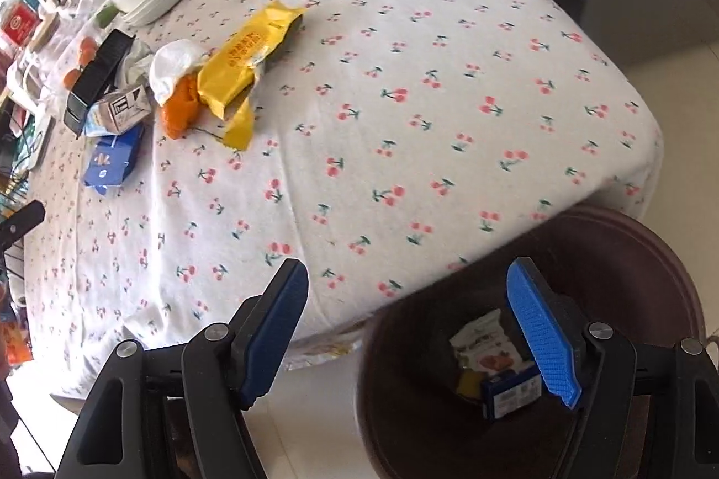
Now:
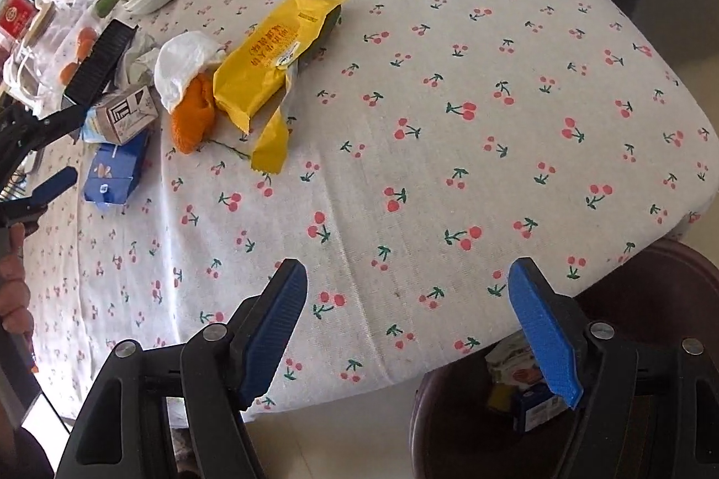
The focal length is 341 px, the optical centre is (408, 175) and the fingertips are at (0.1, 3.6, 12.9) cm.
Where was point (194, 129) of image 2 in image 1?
[180, 118]
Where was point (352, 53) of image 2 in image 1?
[310, 54]
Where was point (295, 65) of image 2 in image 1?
[263, 65]
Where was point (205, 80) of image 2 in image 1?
[191, 79]
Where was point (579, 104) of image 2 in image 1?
[501, 84]
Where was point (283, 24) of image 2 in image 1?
[255, 31]
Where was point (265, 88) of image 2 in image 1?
[238, 83]
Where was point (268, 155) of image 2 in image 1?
[236, 135]
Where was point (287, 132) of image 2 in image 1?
[254, 118]
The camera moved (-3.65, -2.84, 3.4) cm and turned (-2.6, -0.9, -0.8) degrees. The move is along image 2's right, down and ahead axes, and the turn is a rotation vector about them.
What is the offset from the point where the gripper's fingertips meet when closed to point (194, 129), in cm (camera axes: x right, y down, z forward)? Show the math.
Same point in image 1: (180, 118)
Lens distortion: too large to triangulate
Estimated depth ≈ 19.5 cm
Right of the camera ≈ -14.4 cm
Down from the camera ≈ -3.1 cm
Offset = (right, down, depth) − fingertips = (-14.4, -3.1, 19.5) − (0.1, 3.6, 12.9) = (-14.5, -6.7, 6.6) cm
Would closing now pinch that exact spot? no
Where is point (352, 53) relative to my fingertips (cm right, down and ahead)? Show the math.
Same point in image 1: (310, 54)
Lens distortion: too large to triangulate
Estimated depth ≈ 22.4 cm
Right of the camera ≈ -3.9 cm
Down from the camera ≈ -8.5 cm
Offset = (right, down, depth) − fingertips = (-3.9, -8.5, 22.4) − (0.1, 3.6, 12.9) = (-4.0, -12.1, 9.5) cm
Would closing now pinch that exact spot? no
